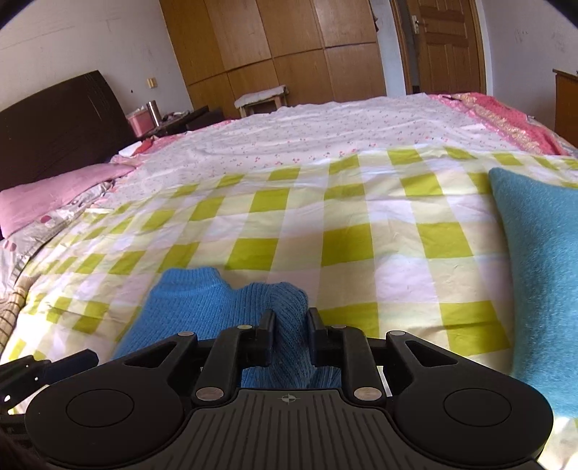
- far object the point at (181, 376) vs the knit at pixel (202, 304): knit at pixel (202, 304)
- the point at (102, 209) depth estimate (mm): 675
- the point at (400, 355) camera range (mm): 73
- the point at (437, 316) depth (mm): 196
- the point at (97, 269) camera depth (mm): 381
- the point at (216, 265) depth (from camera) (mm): 313
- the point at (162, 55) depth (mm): 1675
